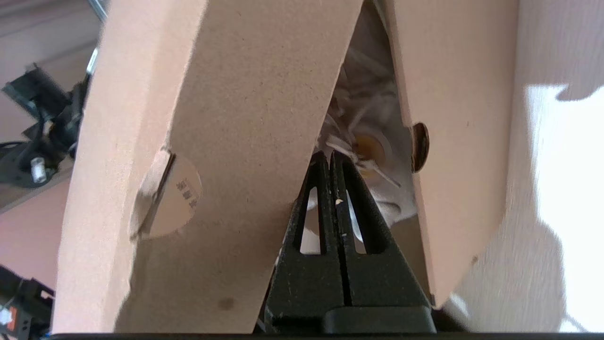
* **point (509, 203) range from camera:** 27.7 cm
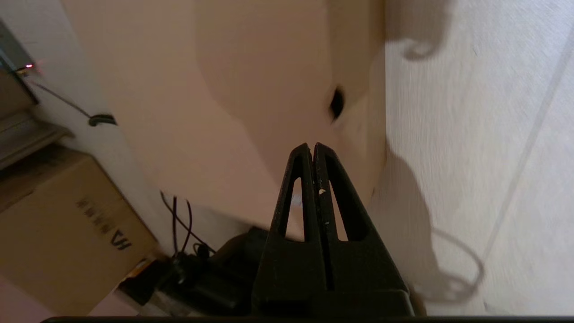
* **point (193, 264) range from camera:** 48.0 cm
